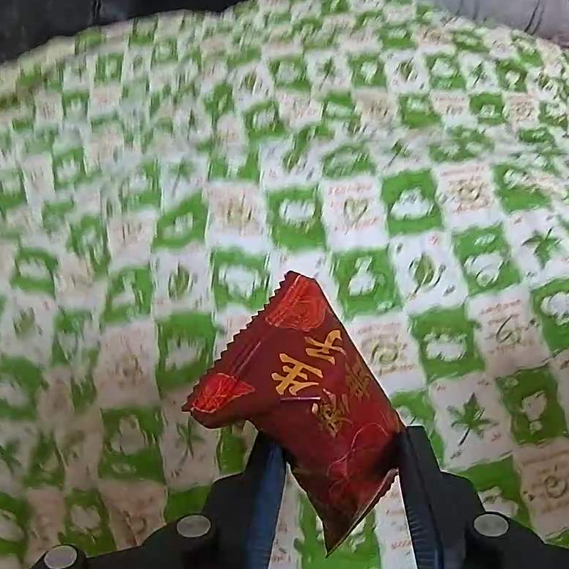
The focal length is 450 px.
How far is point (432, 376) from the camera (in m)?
0.25
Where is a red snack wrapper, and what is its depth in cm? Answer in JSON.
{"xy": [306, 400], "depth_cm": 10.7}
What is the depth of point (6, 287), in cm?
25.5
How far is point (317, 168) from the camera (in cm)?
29.5
